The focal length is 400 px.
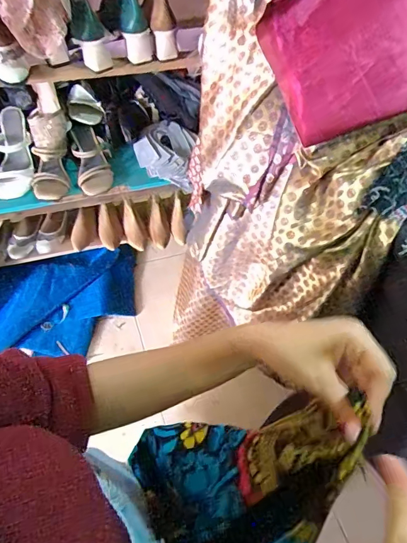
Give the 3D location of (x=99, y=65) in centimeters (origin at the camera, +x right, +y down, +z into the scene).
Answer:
(-22.5, -44.7, 86.1)

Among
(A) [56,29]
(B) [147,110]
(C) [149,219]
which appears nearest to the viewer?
(A) [56,29]

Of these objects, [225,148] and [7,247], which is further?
[7,247]

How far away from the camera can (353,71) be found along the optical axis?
0.596m

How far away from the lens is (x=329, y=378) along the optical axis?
0.311m

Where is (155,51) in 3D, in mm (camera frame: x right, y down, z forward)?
(-107, -490, 886)

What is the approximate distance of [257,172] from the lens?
70.8 centimetres

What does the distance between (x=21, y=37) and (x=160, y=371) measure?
0.695 meters

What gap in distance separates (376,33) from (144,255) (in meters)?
1.119

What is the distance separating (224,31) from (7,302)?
1.060 metres

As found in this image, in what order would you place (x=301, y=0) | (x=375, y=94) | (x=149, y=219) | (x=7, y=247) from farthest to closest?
(x=149, y=219)
(x=7, y=247)
(x=301, y=0)
(x=375, y=94)

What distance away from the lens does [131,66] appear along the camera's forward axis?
87.0 centimetres

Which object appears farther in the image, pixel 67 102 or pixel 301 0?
pixel 67 102

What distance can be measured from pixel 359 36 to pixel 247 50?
7.13 inches

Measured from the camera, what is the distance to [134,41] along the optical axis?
85.2 cm

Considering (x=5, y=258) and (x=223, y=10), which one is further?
(x=5, y=258)

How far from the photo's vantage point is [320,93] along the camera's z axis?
608 mm

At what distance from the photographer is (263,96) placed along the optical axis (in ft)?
2.162

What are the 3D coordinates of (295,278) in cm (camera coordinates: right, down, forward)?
(18.5, 1.4, 81.9)

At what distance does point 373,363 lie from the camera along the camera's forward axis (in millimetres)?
303

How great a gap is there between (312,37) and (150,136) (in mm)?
464

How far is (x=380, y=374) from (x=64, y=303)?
4.095 ft

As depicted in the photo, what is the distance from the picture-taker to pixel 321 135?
23.73 inches
